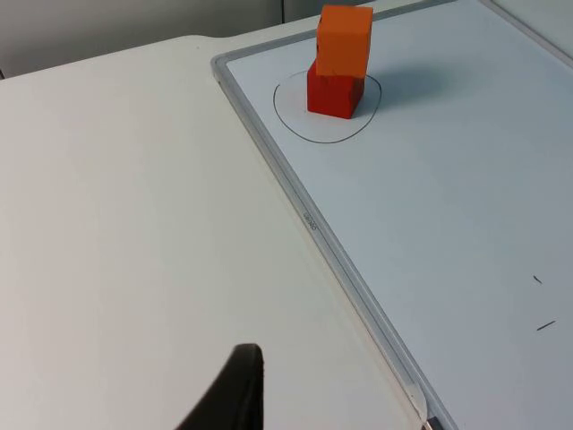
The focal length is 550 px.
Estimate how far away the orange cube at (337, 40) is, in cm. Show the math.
Actual size ~ 5.0 cm
Endpoints: (317, 39), (369, 43)
Size in pixels = sqrt((369 - 317)**2 + (43 - 39)**2) = 52 px
Depth = focal length * actual size / size in pixels = 550 * 5.0 / 52 = 52.9 cm
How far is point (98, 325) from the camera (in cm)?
44.6
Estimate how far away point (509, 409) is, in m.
0.385
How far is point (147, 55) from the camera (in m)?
0.708
